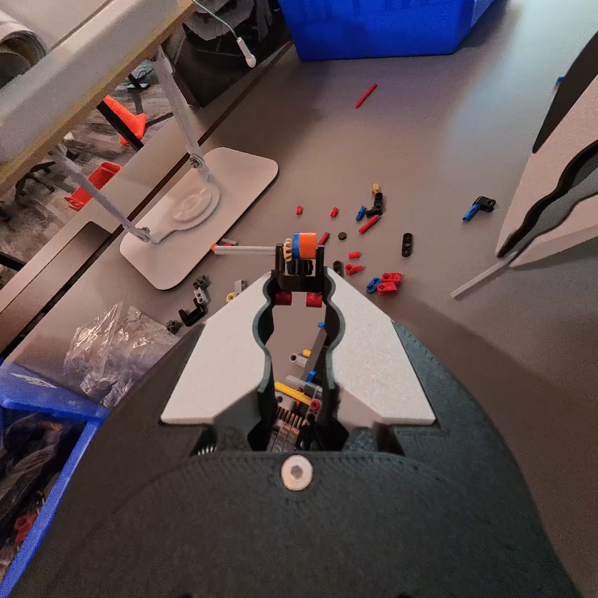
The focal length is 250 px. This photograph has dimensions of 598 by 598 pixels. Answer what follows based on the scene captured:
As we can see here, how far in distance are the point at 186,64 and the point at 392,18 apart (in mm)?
352

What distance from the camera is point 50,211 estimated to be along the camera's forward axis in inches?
100.51

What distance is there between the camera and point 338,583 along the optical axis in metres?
0.037

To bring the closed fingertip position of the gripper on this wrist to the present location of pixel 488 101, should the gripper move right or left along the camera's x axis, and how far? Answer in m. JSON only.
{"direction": "right", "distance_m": 0.203}

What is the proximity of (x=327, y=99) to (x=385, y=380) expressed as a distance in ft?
1.437

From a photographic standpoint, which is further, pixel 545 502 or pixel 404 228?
pixel 404 228

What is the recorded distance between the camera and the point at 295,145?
0.348 m

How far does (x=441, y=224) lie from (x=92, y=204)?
0.585 meters

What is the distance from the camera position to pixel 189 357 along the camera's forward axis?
3.14 inches

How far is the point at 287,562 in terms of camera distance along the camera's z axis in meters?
0.039

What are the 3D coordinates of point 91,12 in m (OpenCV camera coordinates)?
(-0.161, -0.222, 0.194)

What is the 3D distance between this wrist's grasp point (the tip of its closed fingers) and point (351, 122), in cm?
28.9

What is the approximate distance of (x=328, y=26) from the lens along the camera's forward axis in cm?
37.9

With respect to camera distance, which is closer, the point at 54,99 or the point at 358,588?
the point at 358,588

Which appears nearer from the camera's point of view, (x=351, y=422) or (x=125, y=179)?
(x=351, y=422)

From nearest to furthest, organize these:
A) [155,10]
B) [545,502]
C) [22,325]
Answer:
[545,502] < [155,10] < [22,325]

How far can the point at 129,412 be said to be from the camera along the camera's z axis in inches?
2.52

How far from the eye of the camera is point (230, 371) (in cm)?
7.5

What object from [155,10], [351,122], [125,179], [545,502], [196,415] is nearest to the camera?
[196,415]

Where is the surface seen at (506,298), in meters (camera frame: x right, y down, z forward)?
(0.150, 0.000, 0.181)

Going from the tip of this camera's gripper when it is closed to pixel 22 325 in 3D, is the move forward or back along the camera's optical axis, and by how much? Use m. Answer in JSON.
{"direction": "forward", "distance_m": 0.217}

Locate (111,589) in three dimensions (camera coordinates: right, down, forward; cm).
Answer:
(-2.7, 4.3, 3.7)

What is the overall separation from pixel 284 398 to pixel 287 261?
108 millimetres

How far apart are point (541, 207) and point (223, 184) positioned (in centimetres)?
34.5

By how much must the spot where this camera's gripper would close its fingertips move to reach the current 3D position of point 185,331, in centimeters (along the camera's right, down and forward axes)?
(-12.0, 5.0, 11.2)

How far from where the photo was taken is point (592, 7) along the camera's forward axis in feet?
0.916

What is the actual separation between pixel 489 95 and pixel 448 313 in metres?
0.262
